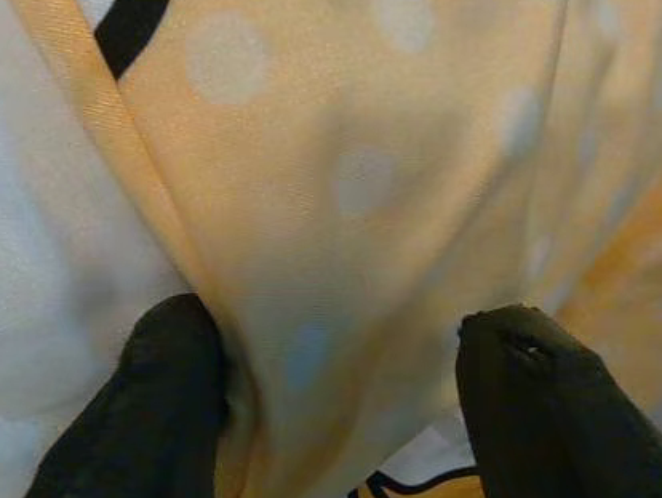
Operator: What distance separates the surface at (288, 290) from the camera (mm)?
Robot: The camera is 92 mm from the surface at (288, 290).
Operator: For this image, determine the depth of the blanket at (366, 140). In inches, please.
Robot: Somewhere near 3.5 in.
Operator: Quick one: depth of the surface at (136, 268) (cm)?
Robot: Close to 9.2 cm.
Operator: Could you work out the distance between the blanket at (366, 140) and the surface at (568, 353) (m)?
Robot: Straight line: 0.038 m.
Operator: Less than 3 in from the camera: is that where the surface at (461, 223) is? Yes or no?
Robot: no
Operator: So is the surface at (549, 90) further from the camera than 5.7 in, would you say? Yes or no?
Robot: no
